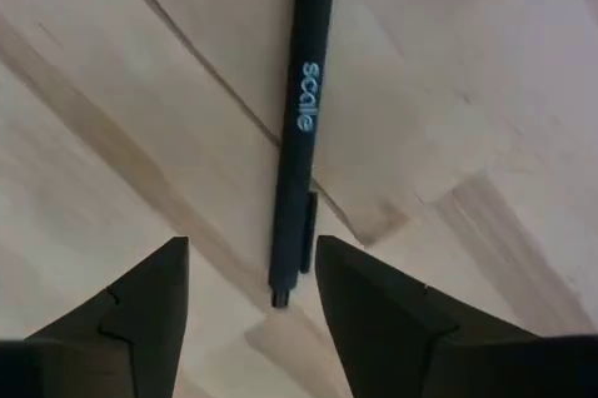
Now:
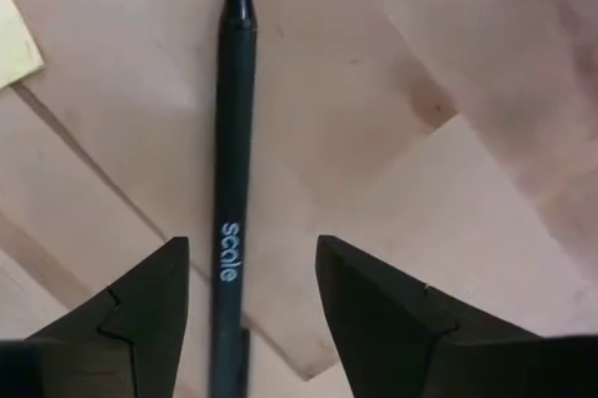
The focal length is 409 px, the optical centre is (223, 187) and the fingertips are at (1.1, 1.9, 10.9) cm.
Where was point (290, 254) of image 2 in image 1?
[365, 110]
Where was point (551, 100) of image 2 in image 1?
out of view
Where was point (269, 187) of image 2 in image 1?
[349, 29]
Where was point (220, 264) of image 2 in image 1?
[298, 110]
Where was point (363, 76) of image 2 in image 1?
out of view
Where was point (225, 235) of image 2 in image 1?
[305, 76]
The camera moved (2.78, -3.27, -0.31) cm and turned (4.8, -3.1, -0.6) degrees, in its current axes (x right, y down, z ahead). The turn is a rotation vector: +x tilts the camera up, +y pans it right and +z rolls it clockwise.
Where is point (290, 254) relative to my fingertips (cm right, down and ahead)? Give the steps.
Same point in image 1: (365, 110)
Lens distortion: small
Without the rotation = (365, 110) rotated by (-4.8, 3.1, 0.6) degrees = (389, 145)
Parallax in y = 145 - 254 = -109 px
Pixels from centre = 145 - 187 = -42 px
Depth = (focal length * move down - pixels from centre * move ahead) / parallax = (409 * (-3.27) - (-42) * (-0.31)) / (-109) = (-1337.43 - 13.02) / (-109) = -1350.45 / (-109) = 12.4 cm
Right of the camera = (x - centre x) * depth / focal length = (290 - 223) * 12.4 / 409 = 2.0 cm
Down from the camera = (y - centre y) * depth / focal length = (254 - 187) * 12.4 / 409 = 2.0 cm
From the fingertips = (right, down, depth) - fingertips = (2.0, 2.0, 12.4) - (1.1, 1.9, 10.9) = (0.9, 0.1, 1.5) cm
Is that point where the fingertips would close? maybe
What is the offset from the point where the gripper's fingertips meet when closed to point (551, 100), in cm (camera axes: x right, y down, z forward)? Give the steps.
Same point in image 1: out of view, so can't triangulate
Depth by eye ≈ 10.0 cm
Right of the camera ≈ 8.2 cm
Down from the camera ≈ -2.1 cm
From the fingertips = (right, down, depth) - fingertips = (8.2, -2.1, 10.0) - (1.1, 1.9, 10.9) = (7.1, -4.0, -0.9) cm
Is that point where the fingertips would close? no
